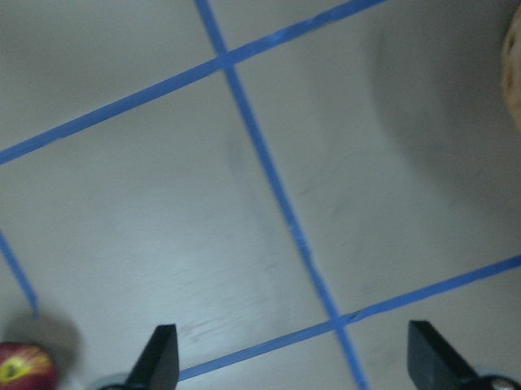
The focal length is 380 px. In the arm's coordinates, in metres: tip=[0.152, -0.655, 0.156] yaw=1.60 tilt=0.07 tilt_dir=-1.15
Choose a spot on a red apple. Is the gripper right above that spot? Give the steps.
Red apple: at (28, 369)
Going straight down, the gripper lands at: (288, 238)
Gap right in the picture ≈ -0.228 m
Gap up in the picture ≈ -0.112 m
Picture right, in the arm's axes = (cos(yaw), sin(yaw)) = (cos(1.60), sin(1.60)) = (-0.029, 1.000)
Picture up, in the arm's axes = (-sin(yaw), cos(yaw)) = (-1.000, -0.029)
Move = gap right * picture right + gap up * picture up = -0.228 * (-0.029, 1.000) + (-0.112) * (-1.000, -0.029) = (0.119, -0.225) m
New position = tip + move = (0.152, -0.655) + (0.119, -0.225) = (0.271, -0.880) m
Distance to move = sqrt(0.119^2 + (-0.225)^2) = 0.255 m
Lined up (within 0.02 m)? 0.255 >= 0.02, so no
